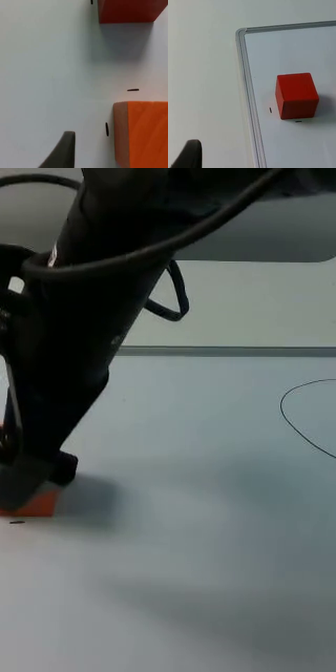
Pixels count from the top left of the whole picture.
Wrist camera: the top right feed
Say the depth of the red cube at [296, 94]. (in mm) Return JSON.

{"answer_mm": 410}

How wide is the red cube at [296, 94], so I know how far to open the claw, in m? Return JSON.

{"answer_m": 0.064}

